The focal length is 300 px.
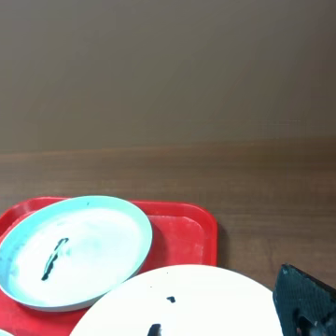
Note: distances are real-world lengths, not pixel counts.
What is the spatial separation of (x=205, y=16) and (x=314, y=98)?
245mm

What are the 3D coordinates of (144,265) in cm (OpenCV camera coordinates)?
(-2.8, 11.0, 34.2)

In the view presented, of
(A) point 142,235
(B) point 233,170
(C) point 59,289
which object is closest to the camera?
(C) point 59,289

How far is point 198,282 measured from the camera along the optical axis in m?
0.284

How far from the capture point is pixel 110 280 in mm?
319

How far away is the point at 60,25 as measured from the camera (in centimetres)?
52.3

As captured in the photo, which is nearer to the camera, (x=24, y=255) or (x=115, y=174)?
(x=24, y=255)

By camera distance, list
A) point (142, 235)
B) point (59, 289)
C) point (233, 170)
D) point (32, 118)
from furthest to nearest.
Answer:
point (32, 118)
point (233, 170)
point (142, 235)
point (59, 289)

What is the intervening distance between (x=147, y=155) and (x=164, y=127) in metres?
0.067

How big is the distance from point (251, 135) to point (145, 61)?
0.247m

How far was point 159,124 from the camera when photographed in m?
0.610

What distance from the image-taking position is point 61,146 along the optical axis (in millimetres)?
640

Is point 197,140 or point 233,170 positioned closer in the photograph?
point 233,170

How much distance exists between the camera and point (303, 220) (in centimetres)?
39.8

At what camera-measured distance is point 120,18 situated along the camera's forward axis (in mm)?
516

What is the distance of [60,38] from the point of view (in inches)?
21.00

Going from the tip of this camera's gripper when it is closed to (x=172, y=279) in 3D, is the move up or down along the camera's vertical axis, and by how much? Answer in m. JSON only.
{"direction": "down", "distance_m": 0.070}

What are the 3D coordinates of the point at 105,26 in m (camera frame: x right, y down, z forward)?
(-0.112, -0.250, 0.523)

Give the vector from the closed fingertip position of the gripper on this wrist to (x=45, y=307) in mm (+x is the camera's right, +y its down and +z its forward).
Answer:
(-105, 99, 182)

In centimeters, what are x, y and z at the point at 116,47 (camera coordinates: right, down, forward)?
(-9.5, -21.9, 53.9)

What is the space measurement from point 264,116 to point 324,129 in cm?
11.3

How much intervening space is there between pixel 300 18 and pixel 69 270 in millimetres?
516

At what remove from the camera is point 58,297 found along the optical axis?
30.4cm

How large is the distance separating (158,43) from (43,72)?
9.02 inches

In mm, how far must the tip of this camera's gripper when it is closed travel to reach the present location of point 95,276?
256

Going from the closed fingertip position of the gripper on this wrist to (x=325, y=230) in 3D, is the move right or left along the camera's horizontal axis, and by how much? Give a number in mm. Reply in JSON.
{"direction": "right", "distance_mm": 195}

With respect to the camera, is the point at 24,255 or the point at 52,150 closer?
the point at 24,255
